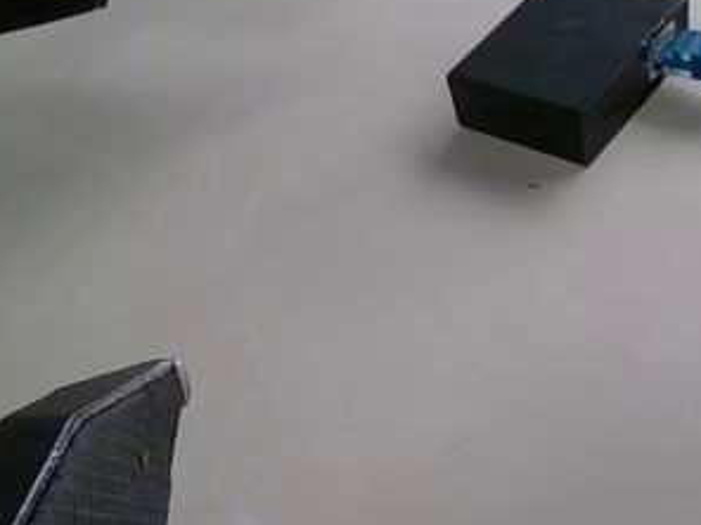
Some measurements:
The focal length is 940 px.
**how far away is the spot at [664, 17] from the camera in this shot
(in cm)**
26.1 cm

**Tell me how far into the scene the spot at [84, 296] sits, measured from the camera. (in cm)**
27.5 cm

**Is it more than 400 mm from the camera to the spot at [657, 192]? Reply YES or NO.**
NO

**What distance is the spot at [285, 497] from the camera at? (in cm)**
20.8 cm

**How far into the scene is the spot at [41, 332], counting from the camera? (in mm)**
271 mm

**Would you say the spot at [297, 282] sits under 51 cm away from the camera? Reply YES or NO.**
YES

